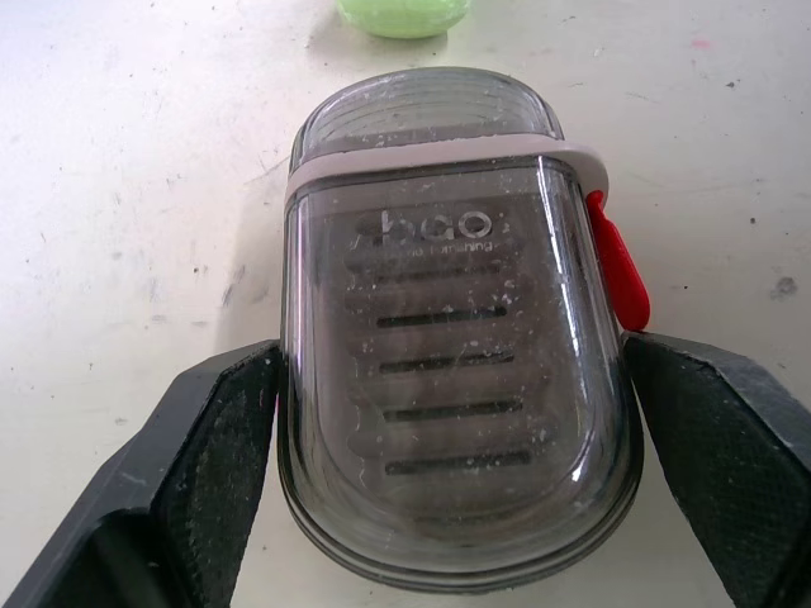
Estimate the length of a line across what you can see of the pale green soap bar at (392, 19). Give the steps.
Real span ≈ 4.3 cm
Endpoints: (346, 19), (461, 19)
Apparent span = 461 - 346 = 115 px
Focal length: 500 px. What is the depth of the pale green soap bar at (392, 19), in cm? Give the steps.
Depth = focal length · real span / apparent span = 500 · 4.3 / 115 = 18.7 cm
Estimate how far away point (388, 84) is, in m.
0.13
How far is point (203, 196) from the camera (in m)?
0.16
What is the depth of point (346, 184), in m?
0.10
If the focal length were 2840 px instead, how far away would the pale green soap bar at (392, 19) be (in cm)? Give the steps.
Depth = focal length · real span / apparent span = 2840 · 4.3 / 115 = 106.2 cm
